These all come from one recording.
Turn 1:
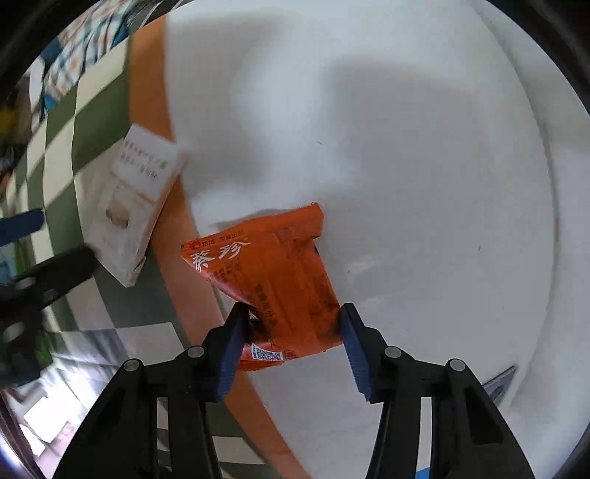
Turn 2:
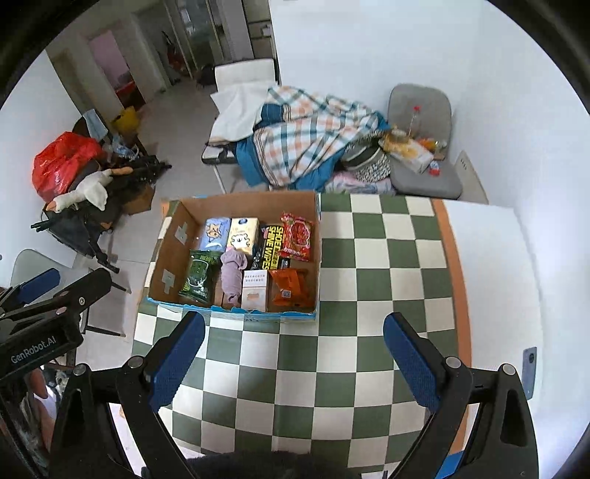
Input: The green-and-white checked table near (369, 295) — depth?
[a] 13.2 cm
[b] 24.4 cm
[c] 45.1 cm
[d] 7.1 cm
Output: [c]
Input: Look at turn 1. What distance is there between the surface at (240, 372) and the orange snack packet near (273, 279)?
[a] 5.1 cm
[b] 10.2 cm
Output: [b]
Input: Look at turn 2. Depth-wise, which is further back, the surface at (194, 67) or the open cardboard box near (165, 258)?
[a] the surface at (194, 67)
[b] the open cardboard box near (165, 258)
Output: [a]
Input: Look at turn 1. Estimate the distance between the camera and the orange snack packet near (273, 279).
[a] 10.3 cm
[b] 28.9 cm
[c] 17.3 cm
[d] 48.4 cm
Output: [a]
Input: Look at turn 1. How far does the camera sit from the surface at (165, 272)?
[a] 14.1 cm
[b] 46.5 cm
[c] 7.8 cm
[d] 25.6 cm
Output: [a]
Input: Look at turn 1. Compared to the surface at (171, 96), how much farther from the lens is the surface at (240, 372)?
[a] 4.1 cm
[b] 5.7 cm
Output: [a]
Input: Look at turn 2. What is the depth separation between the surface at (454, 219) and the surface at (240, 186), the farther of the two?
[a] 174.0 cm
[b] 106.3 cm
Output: [b]
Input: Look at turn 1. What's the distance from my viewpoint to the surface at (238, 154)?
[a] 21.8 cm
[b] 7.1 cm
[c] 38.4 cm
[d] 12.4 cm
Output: [d]
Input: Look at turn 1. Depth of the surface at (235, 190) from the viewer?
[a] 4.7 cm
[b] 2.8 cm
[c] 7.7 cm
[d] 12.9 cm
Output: [d]
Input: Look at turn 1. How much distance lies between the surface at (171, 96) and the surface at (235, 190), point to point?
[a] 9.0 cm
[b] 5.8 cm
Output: [a]
